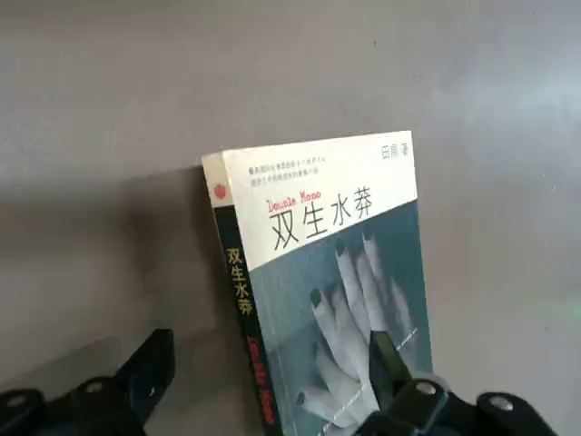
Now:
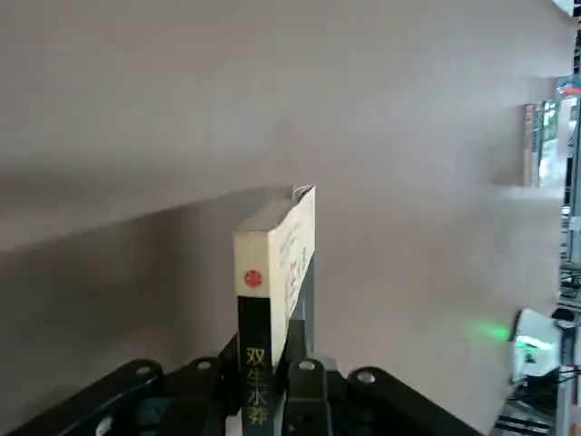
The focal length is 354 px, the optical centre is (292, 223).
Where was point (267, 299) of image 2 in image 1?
moved
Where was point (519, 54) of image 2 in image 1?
out of view
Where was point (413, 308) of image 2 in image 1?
[560, 260]
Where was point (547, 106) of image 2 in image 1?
out of view
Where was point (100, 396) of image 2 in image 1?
on the gripper
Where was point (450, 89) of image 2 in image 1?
out of view
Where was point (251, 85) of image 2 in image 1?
out of view
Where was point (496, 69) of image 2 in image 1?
out of view
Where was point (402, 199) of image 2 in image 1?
[552, 130]
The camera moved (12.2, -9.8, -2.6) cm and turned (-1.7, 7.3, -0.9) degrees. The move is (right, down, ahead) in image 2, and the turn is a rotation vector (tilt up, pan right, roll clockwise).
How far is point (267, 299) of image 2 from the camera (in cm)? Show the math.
Match in image 1: it moved, so can't triangulate
Depth ≈ 10.8 cm
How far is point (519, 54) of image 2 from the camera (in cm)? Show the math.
Match in image 1: out of view, so can't triangulate
Depth ≈ 88.4 cm
